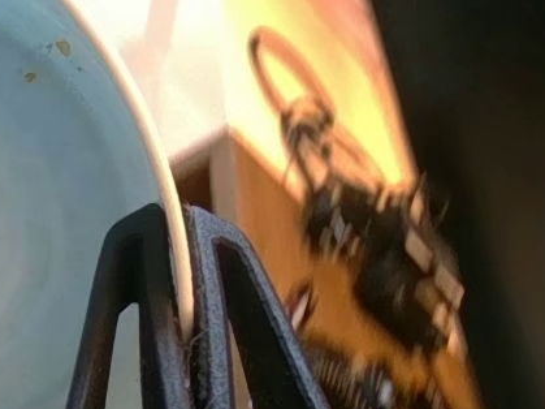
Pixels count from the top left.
What's the depth to pixel x=485, y=315 in millimeters? Roughly is fine. Write numbers in words. Answer: Nine hundred twenty-one millimetres
How far away from the viewer does pixel x=539, y=365 sit in millimeters? Roughly is fine. Write numbers in words. Answer: Eight hundred fifty-nine millimetres
How far away does pixel x=484, y=108 sit from the point where this was shot in millimeters? Roughly is fine. Write numbers in words. Answer: One thousand fifty-nine millimetres
what depth is pixel x=510, y=146 at
Give it in millimeters. Roughly is fine. Write numbers in words. Answer: One thousand twelve millimetres
please estimate depth for pixel x=311, y=94
Give it in millimeters. Roughly is fine. Write numbers in words. Answer: Six hundred sixty-five millimetres
Pixel x=484, y=108 is how far from pixel x=311, y=94 in millimeters? Roughly is fine. Write numbers in words. Answer: Four hundred forty-nine millimetres
